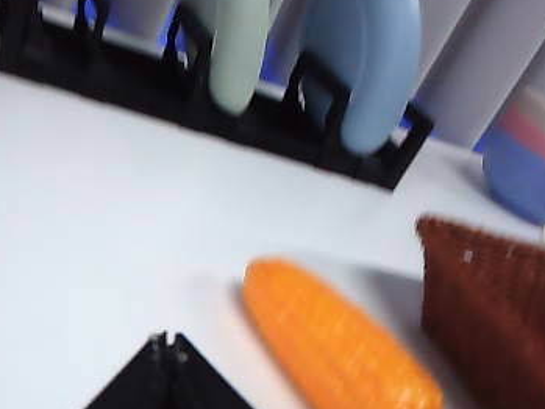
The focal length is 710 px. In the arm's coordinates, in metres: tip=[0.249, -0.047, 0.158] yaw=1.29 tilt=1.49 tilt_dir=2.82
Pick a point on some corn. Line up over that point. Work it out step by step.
Corn: at (339, 359)
Spot straight below the gripper: below the picture
Offset right in the picture: about 0.125 m
Offset up in the picture: about 0.167 m
Picture right, in the arm's axes = (cos(yaw), sin(yaw)) = (cos(1.29), sin(1.29)) = (0.277, 0.961)
Picture up, in the arm's axes = (-sin(yaw), cos(yaw)) = (-0.961, 0.277)
Move = offset right * picture right + offset up * picture up = 0.125 * (0.277, 0.961) + 0.167 * (-0.961, 0.277) = (-0.126, 0.166) m
Target = tip + move = (0.249, -0.047) + (-0.126, 0.166) = (0.123, 0.119) m
Distance to move = sqrt((-0.126)^2 + 0.166^2) = 0.208 m
Lined up before moving (within 0.02 m)? 0.208 >= 0.02, so no
